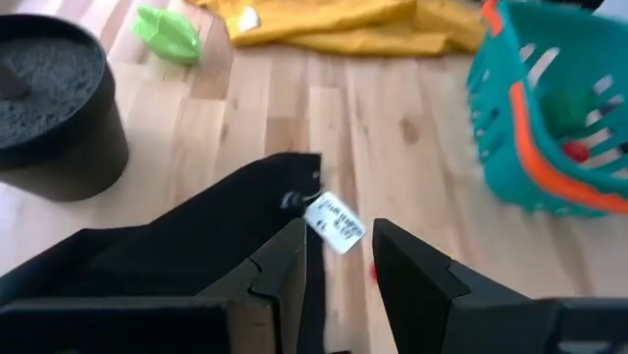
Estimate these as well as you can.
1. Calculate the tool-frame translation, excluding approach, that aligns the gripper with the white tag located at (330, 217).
right: 0.2 centimeters, down: 7.0 centimeters
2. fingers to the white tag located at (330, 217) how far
16.9 centimeters
